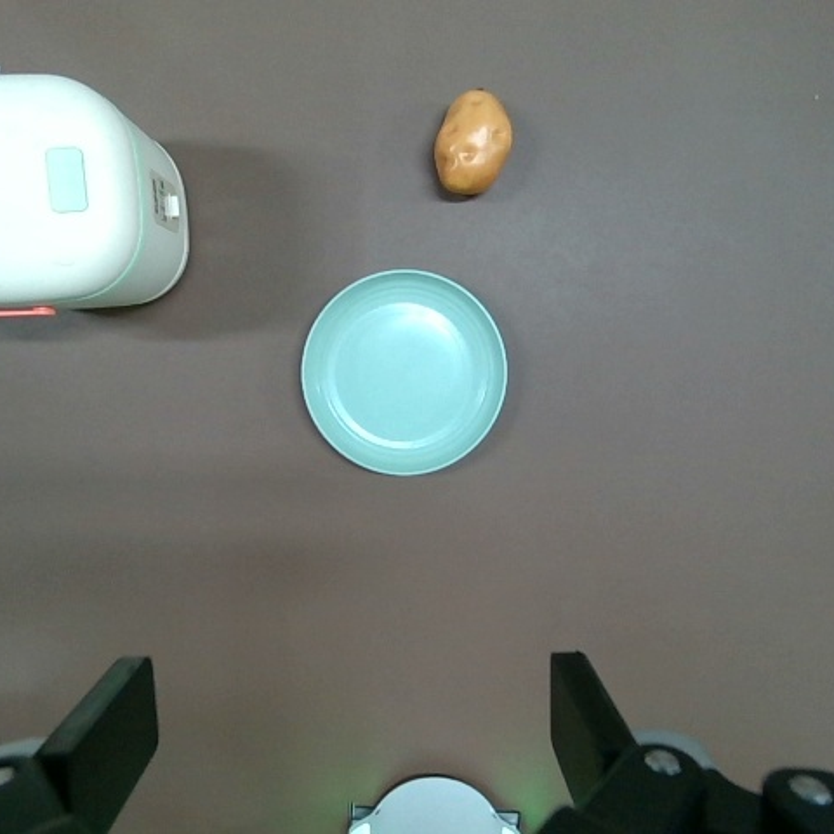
To fit around the brown potato, the fingers should spread 2.6 inches.
The distance between the lens and the brown potato is 23.2 inches.
Of the pale green plate and the rice cooker, the one nearer the lens is the rice cooker.
From the pale green plate located at column 403, row 372 to the brown potato located at column 471, row 141 it is 8.7 inches.
